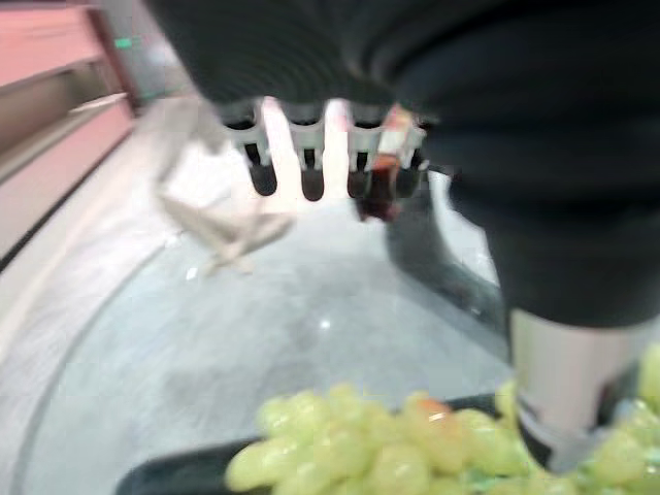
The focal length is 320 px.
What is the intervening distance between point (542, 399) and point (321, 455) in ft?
0.334

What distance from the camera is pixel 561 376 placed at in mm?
62

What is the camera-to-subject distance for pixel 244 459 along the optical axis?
0.140m

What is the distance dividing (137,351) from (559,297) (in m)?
0.323

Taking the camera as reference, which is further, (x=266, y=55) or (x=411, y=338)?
(x=411, y=338)

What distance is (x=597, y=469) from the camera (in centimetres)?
9.8

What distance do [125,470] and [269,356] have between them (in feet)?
0.386

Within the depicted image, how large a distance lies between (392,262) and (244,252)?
0.156 m

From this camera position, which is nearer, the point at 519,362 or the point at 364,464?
the point at 519,362

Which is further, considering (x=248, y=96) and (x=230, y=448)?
(x=230, y=448)

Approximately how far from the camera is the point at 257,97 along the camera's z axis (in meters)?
0.077

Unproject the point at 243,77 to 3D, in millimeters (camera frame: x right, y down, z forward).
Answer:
(-20, -40, 69)

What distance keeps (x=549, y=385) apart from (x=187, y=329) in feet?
0.974

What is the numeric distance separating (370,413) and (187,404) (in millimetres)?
158

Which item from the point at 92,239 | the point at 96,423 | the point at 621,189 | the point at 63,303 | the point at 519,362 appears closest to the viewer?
the point at 621,189

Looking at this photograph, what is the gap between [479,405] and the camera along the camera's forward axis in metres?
0.170

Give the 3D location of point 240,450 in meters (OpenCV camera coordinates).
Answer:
(-0.045, 0.085, 0.151)

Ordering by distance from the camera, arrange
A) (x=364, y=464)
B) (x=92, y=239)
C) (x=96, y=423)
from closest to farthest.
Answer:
(x=364, y=464) < (x=96, y=423) < (x=92, y=239)

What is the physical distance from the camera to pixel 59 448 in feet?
0.757

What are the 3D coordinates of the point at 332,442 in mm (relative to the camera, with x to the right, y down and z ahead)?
(-2, 77, 142)

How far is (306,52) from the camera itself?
0.200 ft

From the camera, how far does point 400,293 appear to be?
302 mm

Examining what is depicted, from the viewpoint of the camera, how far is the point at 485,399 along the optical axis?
0.563 feet
